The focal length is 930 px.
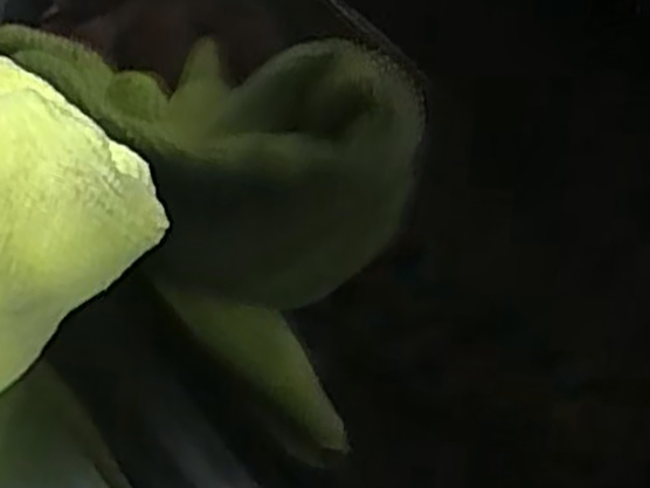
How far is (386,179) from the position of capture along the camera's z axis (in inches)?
8.22

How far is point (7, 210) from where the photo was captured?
152mm

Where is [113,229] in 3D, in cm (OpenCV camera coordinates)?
(-3.6, -0.2, 15.7)

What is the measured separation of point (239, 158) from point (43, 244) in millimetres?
63

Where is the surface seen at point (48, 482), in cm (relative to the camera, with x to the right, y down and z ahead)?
(-7.3, 6.3, 23.6)

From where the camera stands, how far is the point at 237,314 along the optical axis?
300 millimetres

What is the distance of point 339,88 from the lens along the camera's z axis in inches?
7.85

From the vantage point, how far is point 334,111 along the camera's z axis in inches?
7.87

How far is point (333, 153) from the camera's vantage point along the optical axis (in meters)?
0.201

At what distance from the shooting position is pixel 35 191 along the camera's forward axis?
0.499ft

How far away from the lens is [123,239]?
0.160 m

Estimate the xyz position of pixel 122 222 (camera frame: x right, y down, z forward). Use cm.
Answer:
(-3.5, -0.4, 15.7)

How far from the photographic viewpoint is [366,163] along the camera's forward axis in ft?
0.652
